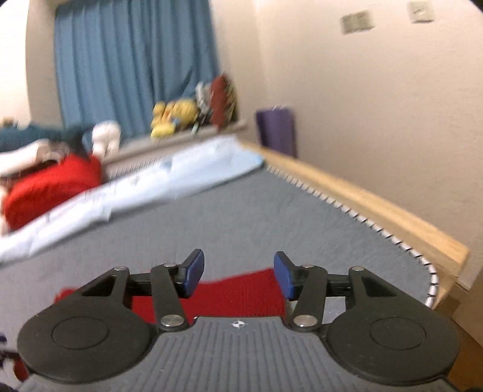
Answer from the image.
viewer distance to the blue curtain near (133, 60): 67.2 inches
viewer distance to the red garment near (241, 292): 15.2 inches
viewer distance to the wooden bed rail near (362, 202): 22.0 inches
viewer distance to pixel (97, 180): 40.6 inches
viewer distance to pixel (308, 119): 49.8 inches
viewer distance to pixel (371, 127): 33.3 inches
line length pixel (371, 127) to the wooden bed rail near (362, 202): 19.8 inches
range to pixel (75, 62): 58.0 inches
